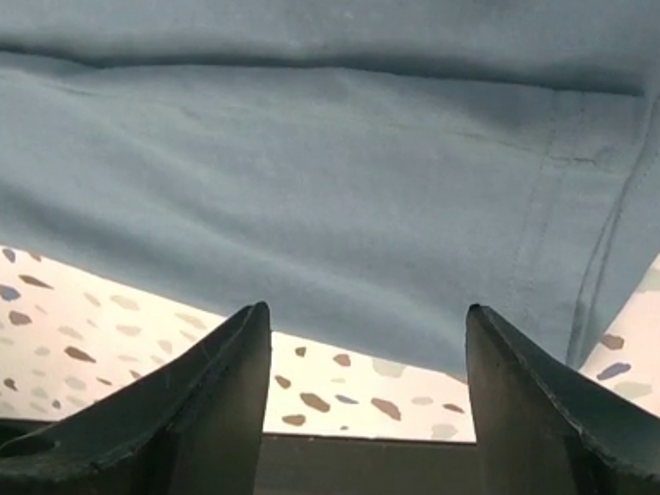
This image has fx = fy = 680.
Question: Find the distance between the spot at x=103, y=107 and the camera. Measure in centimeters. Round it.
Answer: 23 centimeters.

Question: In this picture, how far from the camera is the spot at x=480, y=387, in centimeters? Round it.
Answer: 13 centimeters.

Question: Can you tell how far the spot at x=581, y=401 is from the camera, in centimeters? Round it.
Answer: 9 centimeters.

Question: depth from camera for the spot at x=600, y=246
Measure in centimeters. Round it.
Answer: 21 centimeters.

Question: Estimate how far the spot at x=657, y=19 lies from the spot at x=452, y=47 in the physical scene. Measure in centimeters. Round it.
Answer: 5 centimeters.

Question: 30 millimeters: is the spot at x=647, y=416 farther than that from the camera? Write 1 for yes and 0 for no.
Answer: 1

